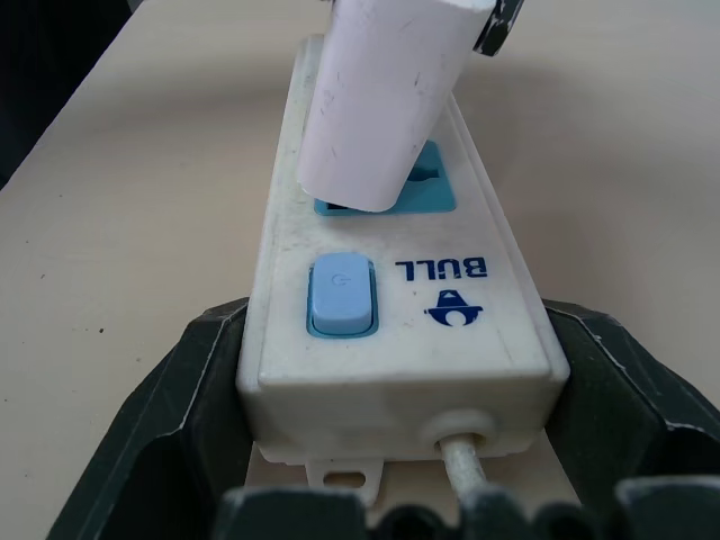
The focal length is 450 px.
Query: How far apart, point to point, are the spot at (460, 425) and the power strip at pixel (388, 316)? I need it in cm. Tell me briefly.
Result: ~2.3 centimeters
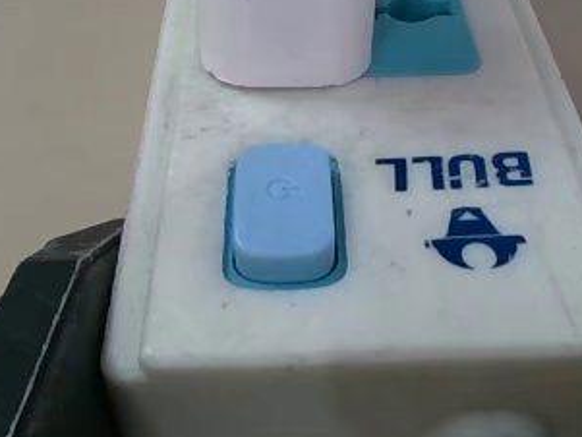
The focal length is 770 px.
Query: How far apart, point to point, are the spot at (47, 174) and the blue switch at pixel (281, 217)? I need it in cm. Tell me briefly.
Result: ~7.5 centimeters
